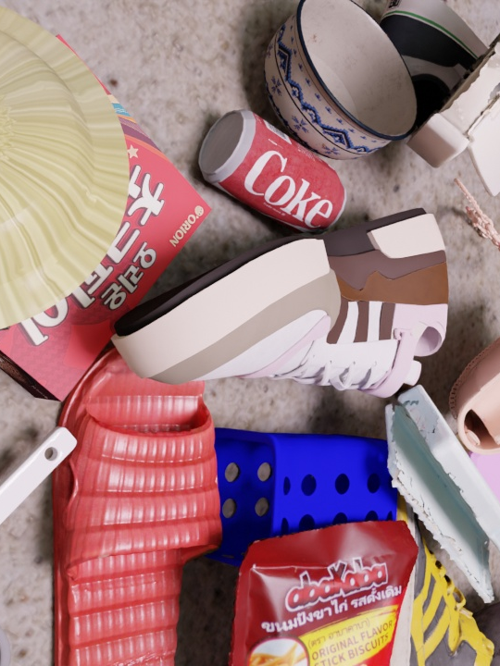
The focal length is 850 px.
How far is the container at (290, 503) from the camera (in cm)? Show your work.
Endpoints: (219, 496), (399, 496)
True span ≈ 12.2 cm
Apparent span = 399 - 219 = 180 px
Distance from the camera = focal length · true span / apparent span = 850 · 12.2 / 180 = 57.6 cm
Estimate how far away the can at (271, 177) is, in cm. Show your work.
Endpoints: (207, 132), (338, 218)
True span ≈ 10.7 cm
Apparent span = √((338 - 207)² + (218 - 132)²) = 157 px
Distance from the camera = focal length · true span / apparent span = 850 · 10.7 / 157 = 57.9 cm
